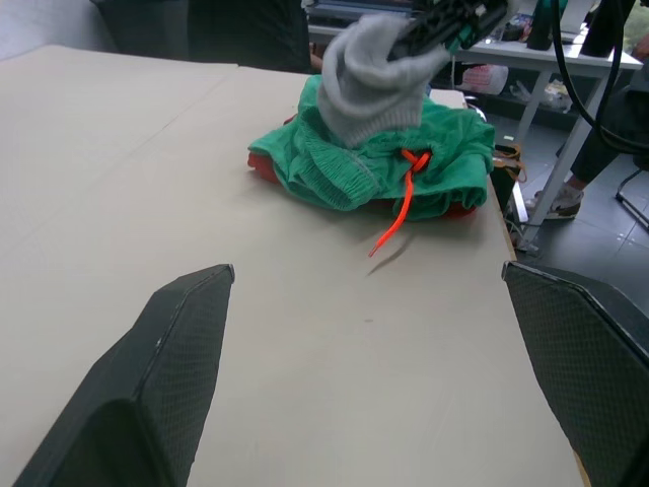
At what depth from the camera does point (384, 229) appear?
338mm

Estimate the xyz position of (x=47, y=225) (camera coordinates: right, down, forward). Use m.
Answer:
(-0.224, -0.014, 0.322)

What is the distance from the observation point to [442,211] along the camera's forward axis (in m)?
0.339

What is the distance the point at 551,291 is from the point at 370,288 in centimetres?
20.3

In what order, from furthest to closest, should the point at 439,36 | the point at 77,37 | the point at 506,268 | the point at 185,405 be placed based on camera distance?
the point at 77,37 → the point at 439,36 → the point at 506,268 → the point at 185,405

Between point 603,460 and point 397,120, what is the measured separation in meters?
0.305

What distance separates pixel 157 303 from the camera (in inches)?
2.82

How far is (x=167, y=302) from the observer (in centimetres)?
7.1

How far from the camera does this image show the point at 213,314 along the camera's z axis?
0.087 metres

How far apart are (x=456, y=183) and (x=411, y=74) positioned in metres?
0.092

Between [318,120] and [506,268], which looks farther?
[318,120]

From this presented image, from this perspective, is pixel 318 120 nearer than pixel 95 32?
Yes

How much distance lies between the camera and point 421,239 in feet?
1.081

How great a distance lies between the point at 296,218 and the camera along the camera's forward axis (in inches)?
13.49

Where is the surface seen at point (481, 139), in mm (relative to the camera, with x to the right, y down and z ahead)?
(154, -102, 392)

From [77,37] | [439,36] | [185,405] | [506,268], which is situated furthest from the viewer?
[77,37]

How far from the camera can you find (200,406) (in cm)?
7.5

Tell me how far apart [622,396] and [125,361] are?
0.078m

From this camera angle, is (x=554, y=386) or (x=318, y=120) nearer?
(x=554, y=386)

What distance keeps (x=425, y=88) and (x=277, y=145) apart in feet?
0.454

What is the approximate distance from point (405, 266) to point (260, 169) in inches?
6.72

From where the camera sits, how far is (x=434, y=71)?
1.009ft

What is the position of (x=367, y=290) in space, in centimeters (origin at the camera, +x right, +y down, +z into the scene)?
(3.0, 3.3, 28.0)
